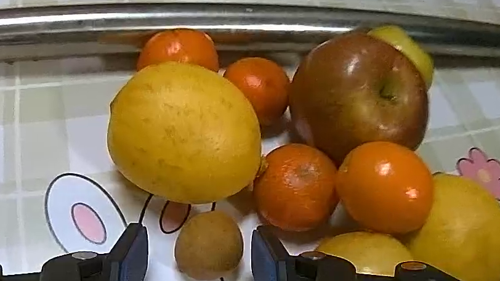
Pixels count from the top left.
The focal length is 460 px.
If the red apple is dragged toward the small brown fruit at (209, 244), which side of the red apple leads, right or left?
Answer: left
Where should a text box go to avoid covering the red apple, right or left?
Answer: left
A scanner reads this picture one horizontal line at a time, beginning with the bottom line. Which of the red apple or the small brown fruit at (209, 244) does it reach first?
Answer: the small brown fruit
